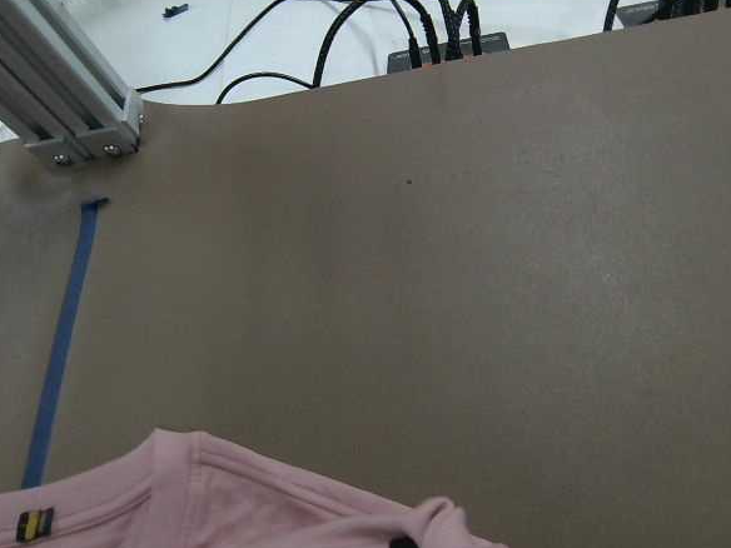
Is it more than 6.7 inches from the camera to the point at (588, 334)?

yep

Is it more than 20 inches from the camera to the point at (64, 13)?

nope

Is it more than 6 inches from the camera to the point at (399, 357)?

yep

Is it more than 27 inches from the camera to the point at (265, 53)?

nope

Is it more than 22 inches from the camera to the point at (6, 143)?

nope

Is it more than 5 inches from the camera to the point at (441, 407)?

yep

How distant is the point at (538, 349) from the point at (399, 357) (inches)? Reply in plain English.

The Euclidean distance from the point at (399, 357) to the point at (538, 349) measures 2.3 inches.

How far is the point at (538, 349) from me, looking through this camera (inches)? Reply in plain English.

The scene depth at the point at (538, 349) is 9.7 inches.

